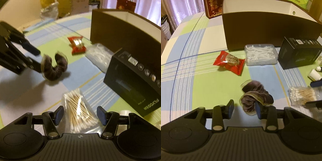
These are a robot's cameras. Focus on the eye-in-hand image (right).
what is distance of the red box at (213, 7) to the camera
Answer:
34 cm
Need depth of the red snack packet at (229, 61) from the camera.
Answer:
21 cm
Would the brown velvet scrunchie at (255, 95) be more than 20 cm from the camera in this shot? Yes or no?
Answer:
No
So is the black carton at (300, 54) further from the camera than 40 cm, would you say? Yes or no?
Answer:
No
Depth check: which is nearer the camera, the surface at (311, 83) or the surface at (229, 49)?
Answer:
The surface at (311, 83)
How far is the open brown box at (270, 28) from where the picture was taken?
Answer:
20 cm
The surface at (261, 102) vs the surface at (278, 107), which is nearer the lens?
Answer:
The surface at (261, 102)
